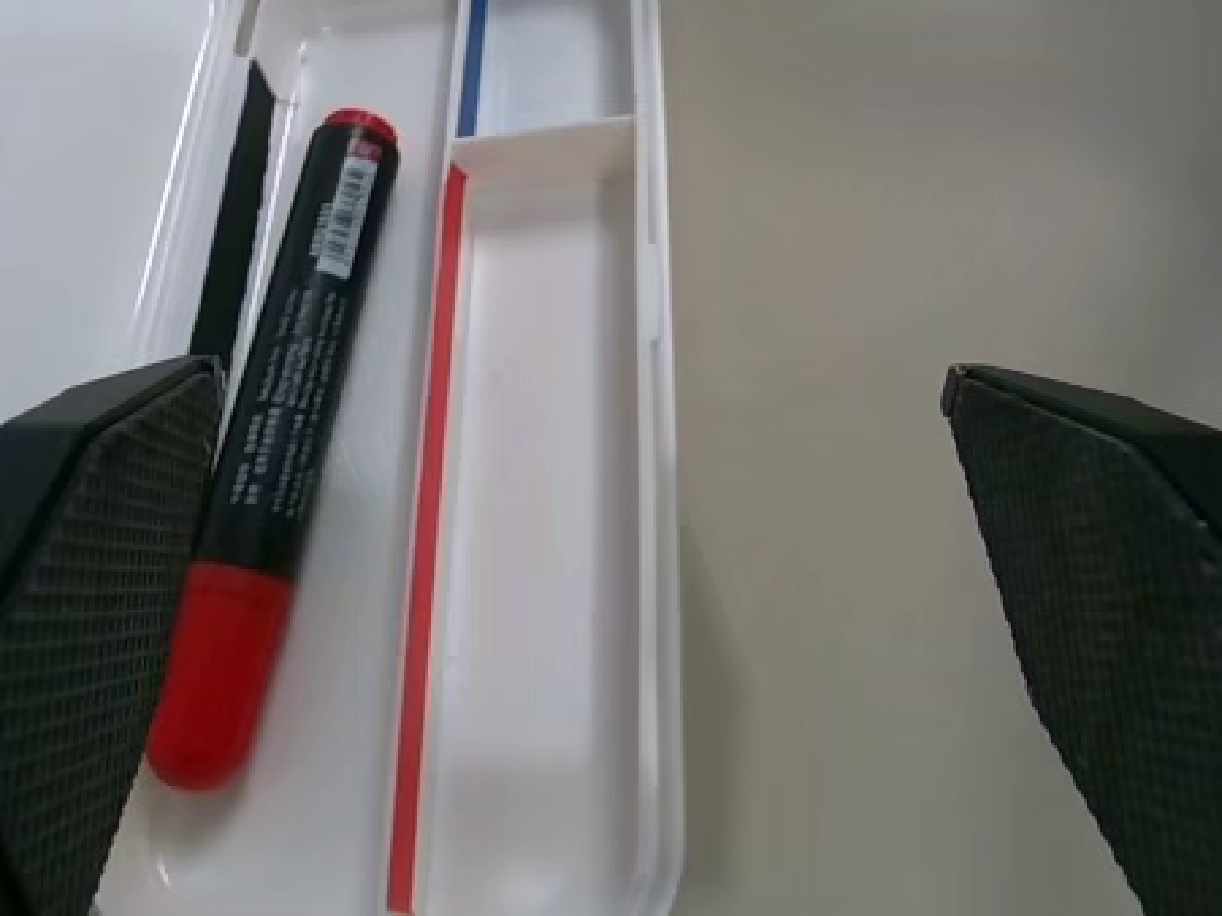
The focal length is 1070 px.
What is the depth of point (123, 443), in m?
0.076
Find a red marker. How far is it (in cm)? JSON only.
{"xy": [231, 621], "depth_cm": 14.9}
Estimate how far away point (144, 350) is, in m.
0.175
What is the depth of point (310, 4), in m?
0.216
